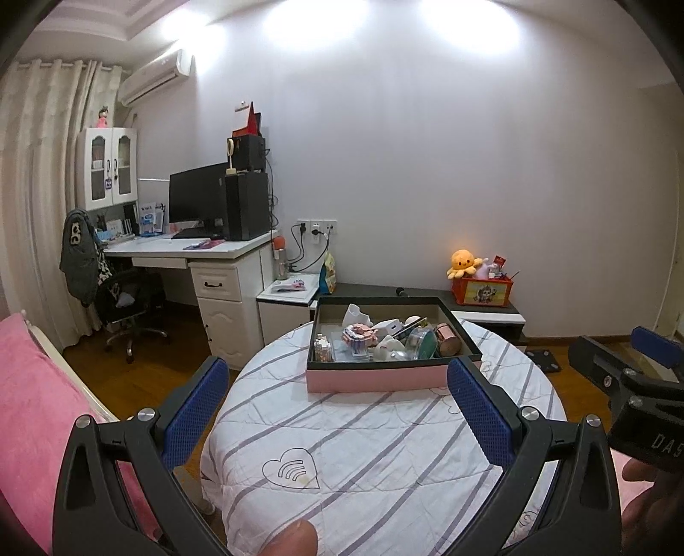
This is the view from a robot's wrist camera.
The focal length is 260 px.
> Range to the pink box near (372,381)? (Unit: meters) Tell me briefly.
The distance between the lens and the pink box near (372,381) is 0.373 meters.
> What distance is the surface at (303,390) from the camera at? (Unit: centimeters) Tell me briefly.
Seen from the camera, the surface at (303,390) lies at a depth of 38.4 centimeters.
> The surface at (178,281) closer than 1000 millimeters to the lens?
No
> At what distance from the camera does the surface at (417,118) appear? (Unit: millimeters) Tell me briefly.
The camera is separated from the surface at (417,118) by 1246 millimeters.
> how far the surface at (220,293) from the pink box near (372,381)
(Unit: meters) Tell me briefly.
The estimated distance from the pink box near (372,381) to the surface at (220,293) is 1.074 meters.
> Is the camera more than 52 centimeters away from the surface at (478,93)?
Yes
